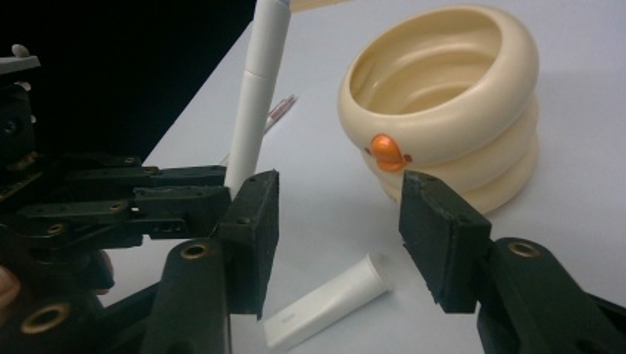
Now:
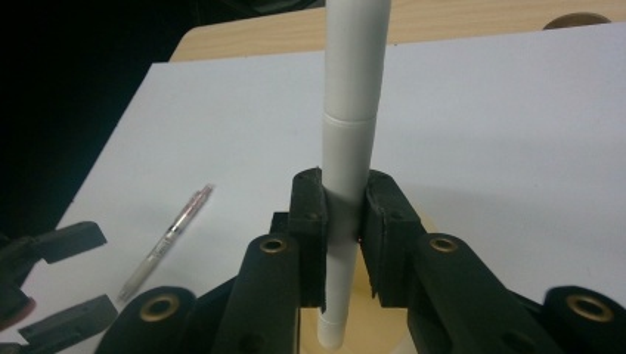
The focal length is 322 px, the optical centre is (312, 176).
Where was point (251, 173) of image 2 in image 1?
[333, 84]
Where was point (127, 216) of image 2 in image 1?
[219, 127]
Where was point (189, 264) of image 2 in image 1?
[270, 155]
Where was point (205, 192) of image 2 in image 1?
[290, 101]
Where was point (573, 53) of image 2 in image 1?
out of view
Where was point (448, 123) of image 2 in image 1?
[535, 20]
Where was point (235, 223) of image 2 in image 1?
[315, 121]
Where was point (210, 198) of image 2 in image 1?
[293, 107]
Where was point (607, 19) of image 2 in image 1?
out of view
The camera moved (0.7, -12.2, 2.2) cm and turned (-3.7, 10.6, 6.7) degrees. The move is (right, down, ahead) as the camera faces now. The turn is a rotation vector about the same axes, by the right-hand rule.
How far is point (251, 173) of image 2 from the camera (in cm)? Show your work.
In image 1: (333, 84)
Lens distortion: small
Corrected for the turn = (333, 84) rotated by (3.7, -10.6, -6.7) degrees = (261, 62)
Disparity in y = 62 - 173 = -111 px
Pixels from centre = 62 - 176 = -114 px
Depth = (focal length * move down - pixels from centre * move ahead) / disparity = (322 * (-12.2) - (-114) * 2.2) / (-111) = (-3928.4 - (-250.8)) / (-111) = -3677.6 / (-111) = 33.1 cm
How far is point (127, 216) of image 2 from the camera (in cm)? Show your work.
In image 1: (219, 127)
Lens distortion: small
Corrected for the turn = (219, 127) rotated by (3.7, -10.6, -6.7) degrees = (142, 117)
Disparity in y = 117 - 216 = -99 px
Pixels from centre = 117 - 176 = -59 px
Depth = (focal length * move down - pixels from centre * move ahead) / disparity = (322 * (-12.2) - (-59) * 2.2) / (-99) = (-3928.4 - (-129.8)) / (-99) = -3798.6 / (-99) = 38.4 cm
